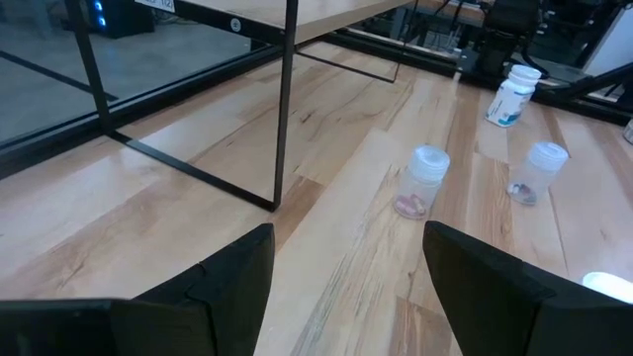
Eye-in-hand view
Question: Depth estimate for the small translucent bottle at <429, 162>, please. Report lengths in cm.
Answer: ~26.7 centimeters

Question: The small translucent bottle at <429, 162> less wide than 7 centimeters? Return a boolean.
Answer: True

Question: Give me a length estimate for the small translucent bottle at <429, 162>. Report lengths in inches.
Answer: ~2.7 inches

